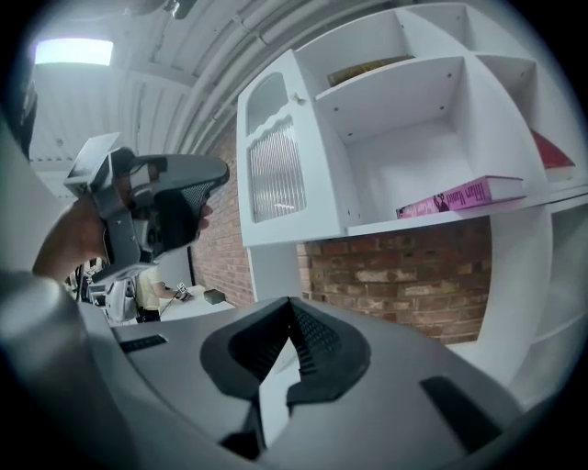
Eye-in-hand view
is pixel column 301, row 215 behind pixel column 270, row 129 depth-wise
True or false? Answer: False.
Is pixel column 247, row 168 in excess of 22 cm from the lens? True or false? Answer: True.
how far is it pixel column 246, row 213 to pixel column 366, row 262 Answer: About 46.2 cm.
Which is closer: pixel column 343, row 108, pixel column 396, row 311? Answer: Pixel column 343, row 108.
